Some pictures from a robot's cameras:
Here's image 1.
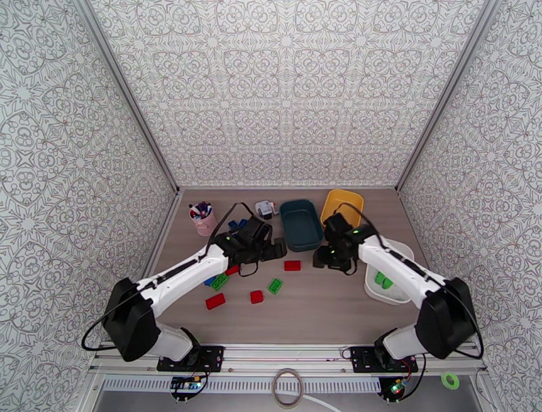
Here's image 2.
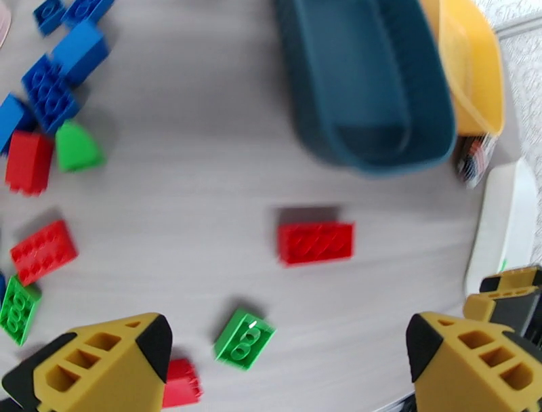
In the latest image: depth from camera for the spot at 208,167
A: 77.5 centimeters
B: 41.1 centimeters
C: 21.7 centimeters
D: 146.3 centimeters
C: 21.7 centimeters
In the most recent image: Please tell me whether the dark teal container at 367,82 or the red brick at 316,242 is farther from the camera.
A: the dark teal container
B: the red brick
A: the dark teal container
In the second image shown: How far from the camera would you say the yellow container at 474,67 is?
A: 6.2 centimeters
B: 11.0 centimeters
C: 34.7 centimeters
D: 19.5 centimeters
C: 34.7 centimeters
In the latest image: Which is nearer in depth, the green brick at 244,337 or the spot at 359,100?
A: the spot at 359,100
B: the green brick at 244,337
B: the green brick at 244,337
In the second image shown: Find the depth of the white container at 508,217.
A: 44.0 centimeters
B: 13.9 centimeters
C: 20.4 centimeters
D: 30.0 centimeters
D: 30.0 centimeters
